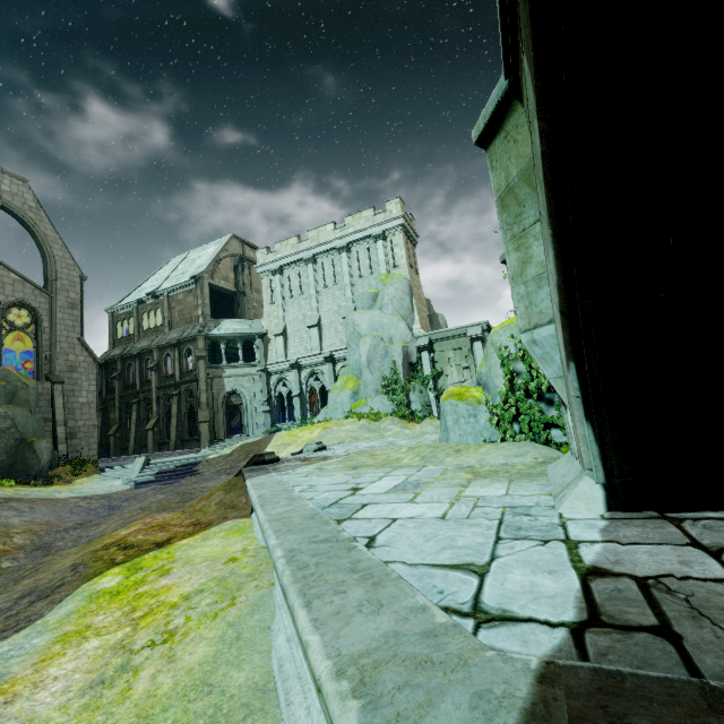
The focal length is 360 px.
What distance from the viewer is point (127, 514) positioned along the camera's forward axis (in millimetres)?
12586

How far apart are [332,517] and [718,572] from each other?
329 centimetres

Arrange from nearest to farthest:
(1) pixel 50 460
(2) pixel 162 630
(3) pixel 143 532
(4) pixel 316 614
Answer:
(4) pixel 316 614 < (2) pixel 162 630 < (3) pixel 143 532 < (1) pixel 50 460

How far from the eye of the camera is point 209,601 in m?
4.25

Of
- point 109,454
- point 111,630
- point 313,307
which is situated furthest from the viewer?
point 109,454

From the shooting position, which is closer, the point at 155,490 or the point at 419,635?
the point at 419,635

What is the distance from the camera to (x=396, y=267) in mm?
27172

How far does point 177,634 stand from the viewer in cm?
381

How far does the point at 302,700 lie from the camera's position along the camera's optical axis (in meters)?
2.50

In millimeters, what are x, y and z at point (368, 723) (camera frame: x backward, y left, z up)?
(-1289, -22, -1287)

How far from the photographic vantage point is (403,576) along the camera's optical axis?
2.51 metres

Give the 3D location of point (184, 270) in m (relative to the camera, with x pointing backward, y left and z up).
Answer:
(-34.78, 17.01, 8.75)

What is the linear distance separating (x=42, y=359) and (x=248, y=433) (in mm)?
14498

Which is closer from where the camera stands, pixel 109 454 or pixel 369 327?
pixel 369 327

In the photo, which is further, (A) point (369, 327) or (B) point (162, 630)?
(A) point (369, 327)

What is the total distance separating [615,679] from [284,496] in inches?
197

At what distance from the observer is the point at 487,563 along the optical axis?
99.0 inches

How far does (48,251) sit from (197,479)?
20.9 m

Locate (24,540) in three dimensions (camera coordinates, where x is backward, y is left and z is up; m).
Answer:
(-11.00, 10.26, -5.41)

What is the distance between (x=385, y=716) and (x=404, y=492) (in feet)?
12.7

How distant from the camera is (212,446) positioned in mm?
27219

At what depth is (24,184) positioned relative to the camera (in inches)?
982

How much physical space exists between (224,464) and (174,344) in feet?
49.7
